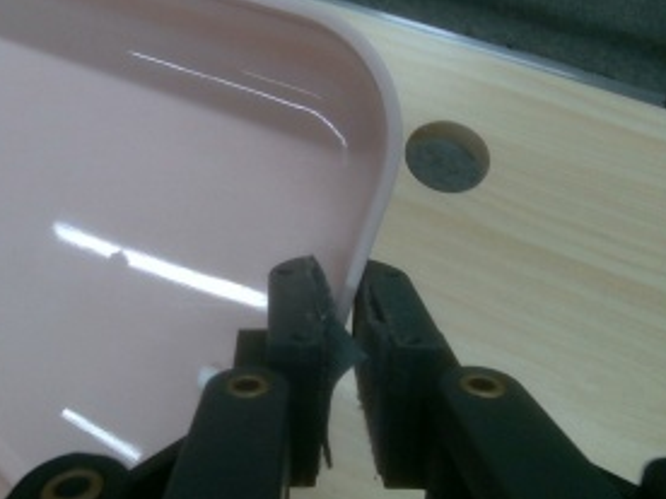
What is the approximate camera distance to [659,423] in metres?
0.264

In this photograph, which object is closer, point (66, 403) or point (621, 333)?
point (66, 403)

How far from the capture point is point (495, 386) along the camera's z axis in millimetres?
72

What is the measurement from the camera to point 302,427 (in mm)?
79

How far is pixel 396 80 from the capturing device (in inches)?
12.95

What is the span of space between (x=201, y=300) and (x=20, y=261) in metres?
0.065

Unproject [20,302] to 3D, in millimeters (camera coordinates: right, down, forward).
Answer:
(-107, 18, 168)

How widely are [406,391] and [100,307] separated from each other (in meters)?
0.127

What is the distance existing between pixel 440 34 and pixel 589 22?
95.8cm

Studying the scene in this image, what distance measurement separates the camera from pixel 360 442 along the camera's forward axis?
247 mm

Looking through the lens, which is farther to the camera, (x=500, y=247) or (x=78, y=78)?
(x=500, y=247)

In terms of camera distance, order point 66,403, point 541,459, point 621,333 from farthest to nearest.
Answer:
point 621,333
point 66,403
point 541,459

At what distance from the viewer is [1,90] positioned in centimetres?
17.6

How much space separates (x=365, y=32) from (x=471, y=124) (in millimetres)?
91

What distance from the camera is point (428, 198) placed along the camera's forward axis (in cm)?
30.0

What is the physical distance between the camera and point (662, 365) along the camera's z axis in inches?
10.81

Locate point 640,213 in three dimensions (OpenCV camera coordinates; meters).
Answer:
(0.169, -0.020, 0.307)

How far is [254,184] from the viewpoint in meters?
0.170

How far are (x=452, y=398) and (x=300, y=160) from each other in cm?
11.3

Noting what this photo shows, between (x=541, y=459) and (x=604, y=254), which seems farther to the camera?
(x=604, y=254)

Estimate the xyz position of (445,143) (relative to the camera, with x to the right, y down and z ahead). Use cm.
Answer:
(6.6, -6.3, 32.2)

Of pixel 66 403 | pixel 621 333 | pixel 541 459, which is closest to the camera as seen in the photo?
pixel 541 459

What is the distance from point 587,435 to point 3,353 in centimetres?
25.6
